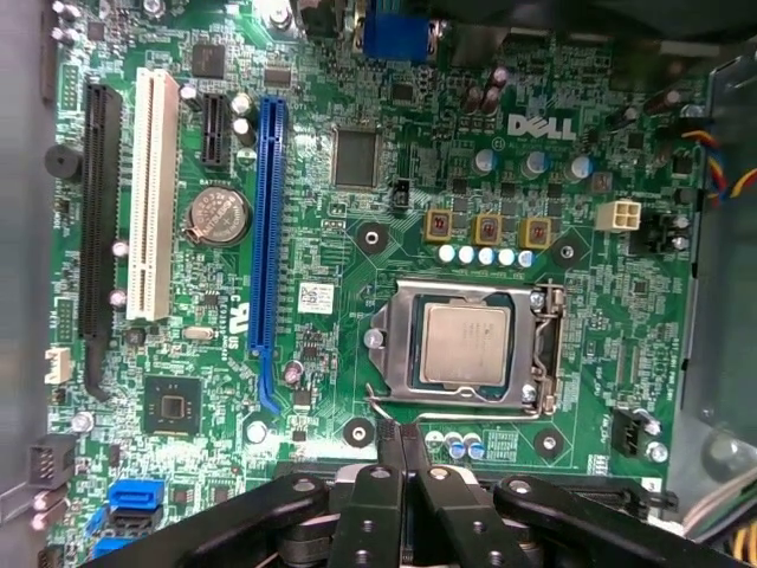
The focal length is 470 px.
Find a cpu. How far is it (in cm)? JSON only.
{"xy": [466, 343], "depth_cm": 17.7}
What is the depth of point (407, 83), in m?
0.176
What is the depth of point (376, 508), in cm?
9.8
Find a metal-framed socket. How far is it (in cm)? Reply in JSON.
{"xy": [389, 355], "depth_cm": 18.0}
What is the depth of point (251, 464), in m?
0.183
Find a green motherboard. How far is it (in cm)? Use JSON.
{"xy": [319, 178], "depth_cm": 17.7}
